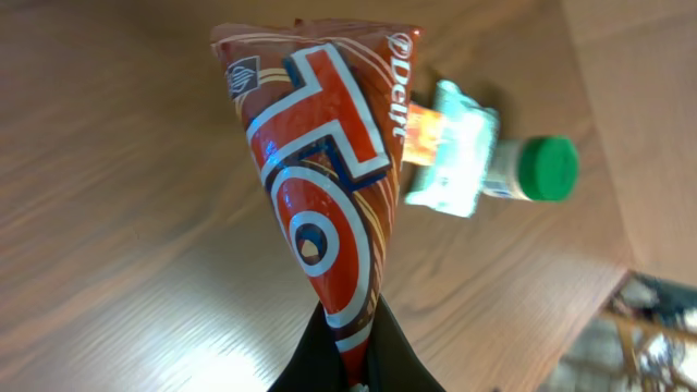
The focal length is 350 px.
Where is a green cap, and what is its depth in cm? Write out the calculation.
Location: (548, 164)
Endpoints: (548, 137), (548, 200)
Size in pixels = 200 − 137 = 63 px
Real size ≈ 6.1 cm
Distance = focal length × real size / size in pixels = 350 × 6.1 / 63 = 33.9 cm
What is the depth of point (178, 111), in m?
0.27
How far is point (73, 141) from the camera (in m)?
0.24
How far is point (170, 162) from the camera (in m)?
0.27
